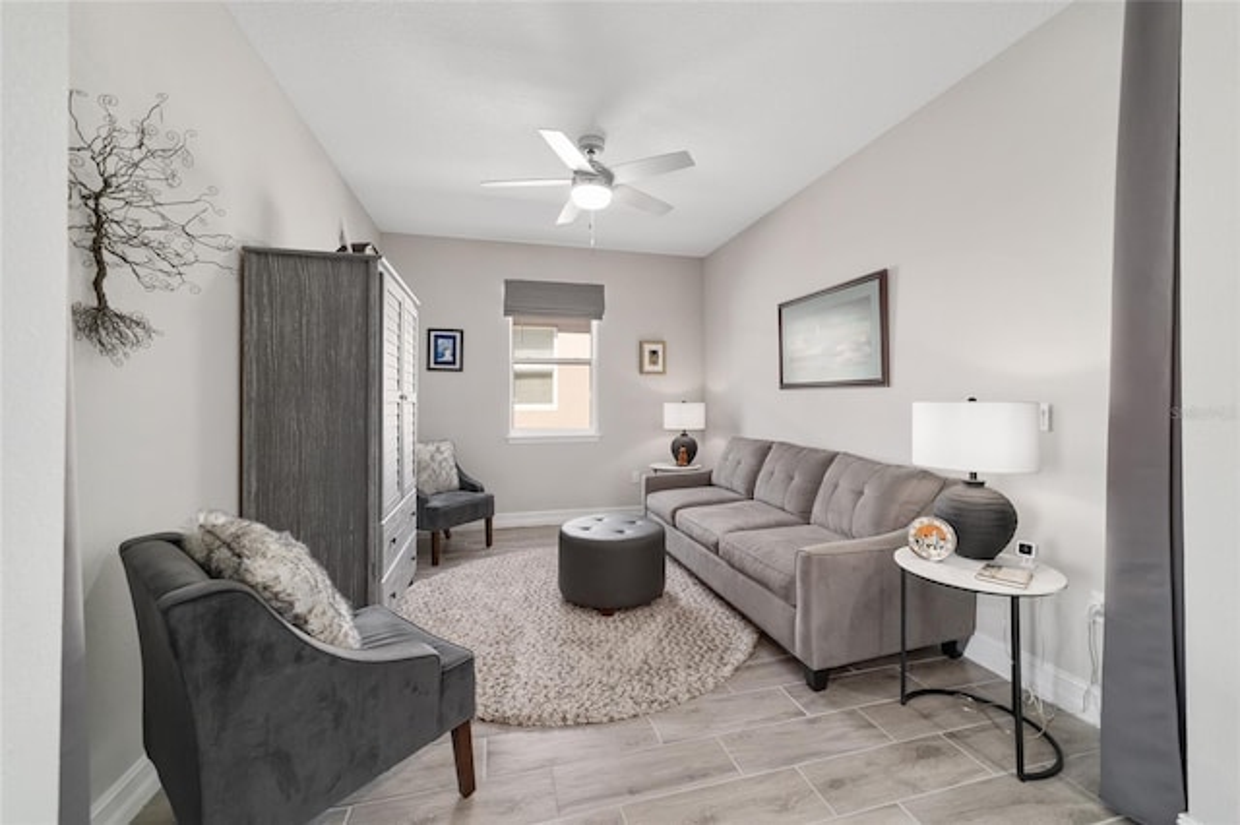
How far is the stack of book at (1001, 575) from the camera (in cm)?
185.0
